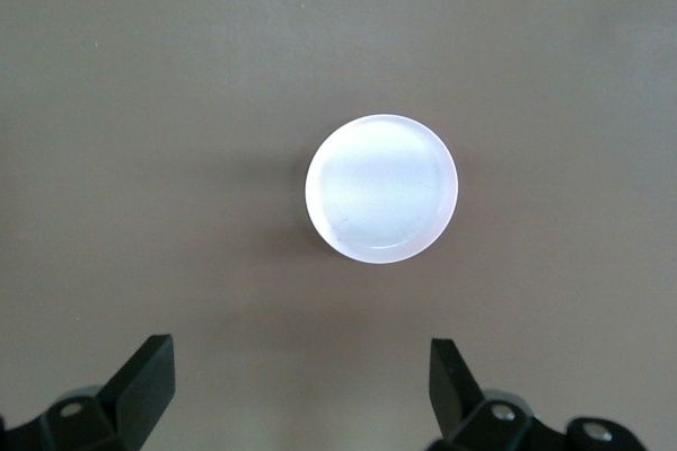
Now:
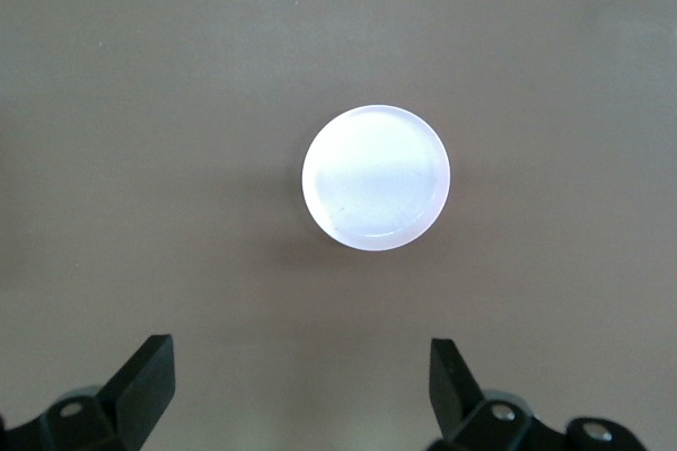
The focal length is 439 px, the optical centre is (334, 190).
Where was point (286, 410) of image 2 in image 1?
[283, 422]
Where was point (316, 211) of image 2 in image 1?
[319, 222]
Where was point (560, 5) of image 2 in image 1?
[575, 14]
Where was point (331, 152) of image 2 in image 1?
[335, 162]
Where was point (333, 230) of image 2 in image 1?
[336, 241]
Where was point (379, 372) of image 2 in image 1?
[379, 384]
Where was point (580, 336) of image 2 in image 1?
[584, 351]
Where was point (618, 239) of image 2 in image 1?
[626, 254]
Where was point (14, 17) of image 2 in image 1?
[5, 14]
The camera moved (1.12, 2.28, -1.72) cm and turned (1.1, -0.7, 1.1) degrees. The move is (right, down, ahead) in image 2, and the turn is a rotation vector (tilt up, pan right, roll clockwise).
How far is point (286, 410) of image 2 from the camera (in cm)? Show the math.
In image 1: (283, 422)
Lens distortion: small
Corrected for the turn = (283, 422) rotated by (-1.1, 0.7, -1.1) degrees = (293, 433)
Parallax in y = 433 − 410 = 23 px
Pixels from centre = 433 − 190 = 243 px
Depth = (focal length × move down − pixels from centre × move ahead) ÷ parallax = (439 × 2.28 − 243 × (-1.72)) ÷ 23 = (1000.92 − (-417.96)) ÷ 23 = 1418.88 ÷ 23 = 61.7 cm
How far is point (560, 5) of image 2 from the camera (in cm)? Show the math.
In image 1: (575, 14)
Lens distortion: small
Corrected for the turn = (575, 14) rotated by (-1.1, 0.7, -1.1) degrees = (577, 18)
Parallax in x = 577 − 560 = 17 px
Pixels from centre = 577 − 334 = 243 px
Depth = (focal length × move right − pixels from centre × move ahead) ÷ parallax = (439 × 1.12 − 243 × (-1.72)) ÷ 17 = (491.68 − (-417.96)) ÷ 17 = 909.64 ÷ 17 = 53.5 cm
